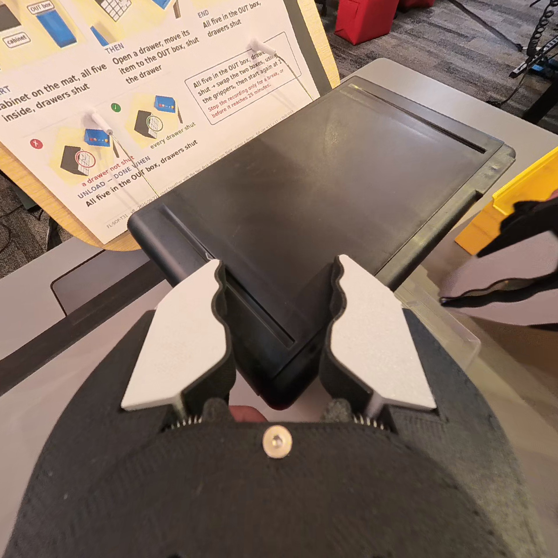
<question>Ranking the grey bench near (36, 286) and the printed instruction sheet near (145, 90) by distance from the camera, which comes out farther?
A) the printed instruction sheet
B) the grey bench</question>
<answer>B</answer>
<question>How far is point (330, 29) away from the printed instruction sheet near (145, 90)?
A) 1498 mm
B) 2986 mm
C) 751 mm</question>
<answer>B</answer>
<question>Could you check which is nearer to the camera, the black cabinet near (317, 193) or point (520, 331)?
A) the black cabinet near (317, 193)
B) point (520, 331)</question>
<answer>A</answer>
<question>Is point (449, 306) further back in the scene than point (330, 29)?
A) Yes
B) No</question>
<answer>B</answer>
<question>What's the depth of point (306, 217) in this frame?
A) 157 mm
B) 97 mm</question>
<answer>A</answer>
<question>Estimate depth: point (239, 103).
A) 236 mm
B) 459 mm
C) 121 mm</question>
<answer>A</answer>
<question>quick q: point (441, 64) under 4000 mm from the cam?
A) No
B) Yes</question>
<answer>B</answer>
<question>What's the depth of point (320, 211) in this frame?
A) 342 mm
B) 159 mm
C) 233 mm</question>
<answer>B</answer>
